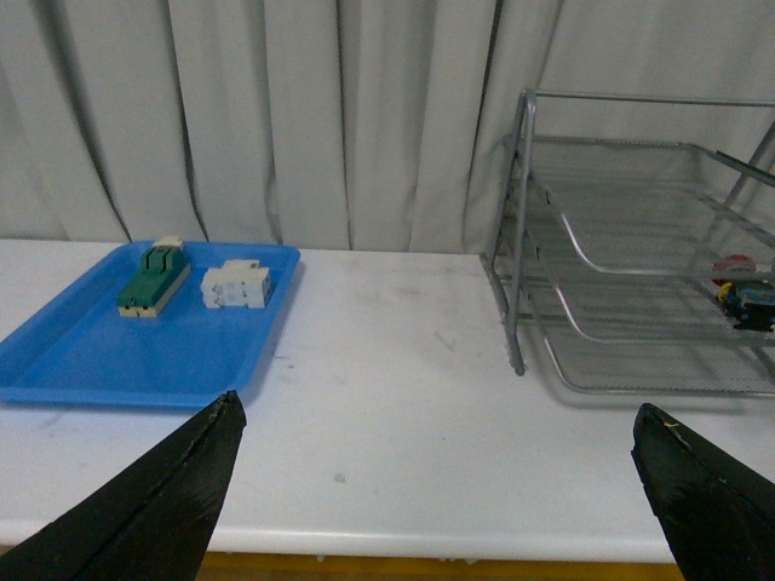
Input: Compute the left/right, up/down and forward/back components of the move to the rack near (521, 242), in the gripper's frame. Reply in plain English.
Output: The hand-frame displacement from the fingertips to the rack near (521, 242) is 13.7 cm right, 14.0 cm down and 40.4 cm forward.
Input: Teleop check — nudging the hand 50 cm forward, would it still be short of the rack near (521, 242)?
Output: no
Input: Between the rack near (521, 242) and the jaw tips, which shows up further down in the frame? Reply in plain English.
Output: The jaw tips are further down in the frame.
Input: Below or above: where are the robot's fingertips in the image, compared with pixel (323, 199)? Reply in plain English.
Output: In the image, the robot's fingertips are below pixel (323, 199).
